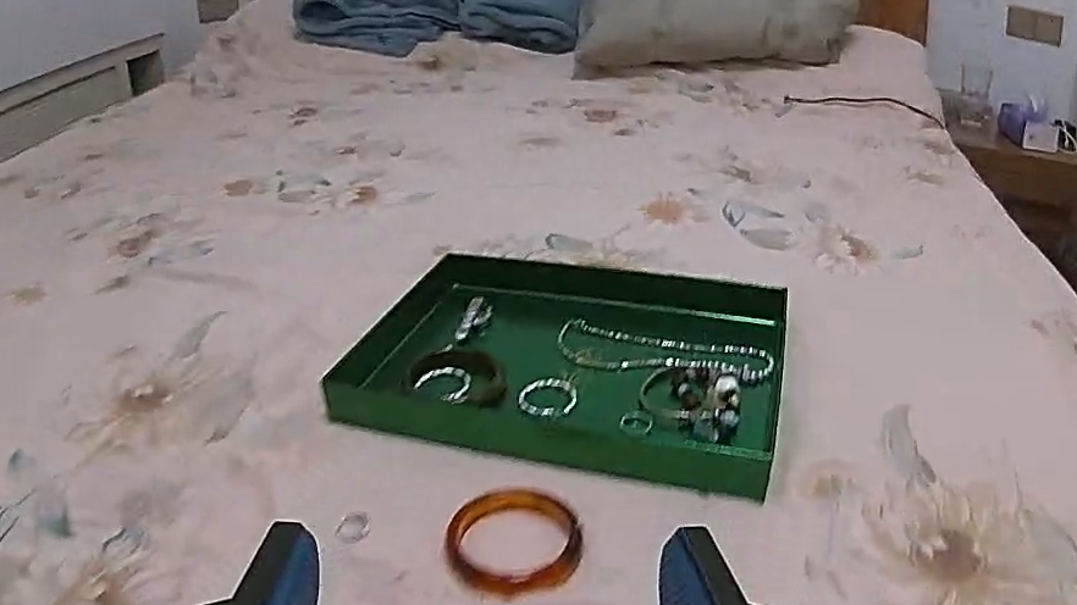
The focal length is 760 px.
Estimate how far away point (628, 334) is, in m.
0.59
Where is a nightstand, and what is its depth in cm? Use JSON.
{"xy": [1040, 170], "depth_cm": 128.4}
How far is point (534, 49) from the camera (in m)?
1.55
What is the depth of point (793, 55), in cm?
127.0
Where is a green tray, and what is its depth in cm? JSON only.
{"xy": [534, 443], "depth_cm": 46.5}
